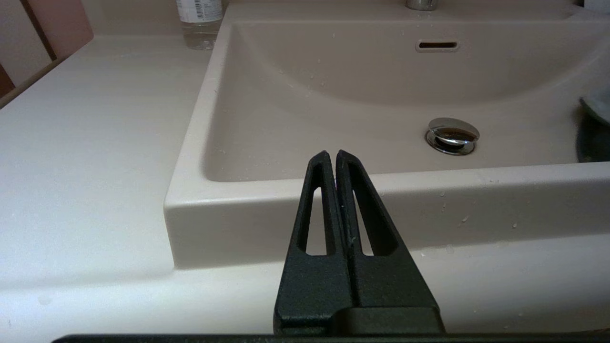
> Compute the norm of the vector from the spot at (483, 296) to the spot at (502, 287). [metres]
About 0.014m.
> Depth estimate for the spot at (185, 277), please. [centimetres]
18.8cm, roughly.
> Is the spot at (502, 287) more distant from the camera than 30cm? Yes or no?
no
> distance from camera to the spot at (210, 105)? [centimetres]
Its depth is about 22.5cm.
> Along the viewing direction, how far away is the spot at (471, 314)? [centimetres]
Somewhere near 18.1cm.
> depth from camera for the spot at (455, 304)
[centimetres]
It's 18.2cm away.
